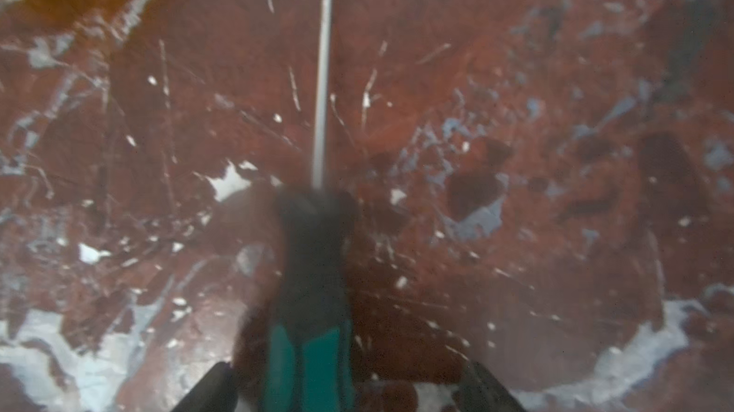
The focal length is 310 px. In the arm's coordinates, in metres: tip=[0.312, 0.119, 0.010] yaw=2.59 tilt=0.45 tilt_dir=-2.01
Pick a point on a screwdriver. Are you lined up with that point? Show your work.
Screwdriver: pixel (306, 401)
Spot straight below the gripper: (348, 368)
Error right in the image ≈ -0.010 m
Error up in the image ≈ 0.000 m
Image right, in the arm's axes = (cos(yaw), sin(yaw)) = (cos(2.59), sin(2.59)) = (-0.852, 0.524)
Image up, in the arm's axes = (-sin(yaw), cos(yaw)) = (-0.524, -0.852)
Move = error right * image right + error up * image up = -0.010 * (-0.852, 0.524) + 0.000 * (-0.524, -0.852) = (0.009, -0.005) m
Goal = tip + move = (0.312, 0.119) + (0.009, -0.005) = (0.321, 0.114) m
Distance to move = sqrt(0.009^2 + (-0.005)^2) = 0.010 m
Lined up (within 0.02 m)? 0.010 < 0.02, so yes
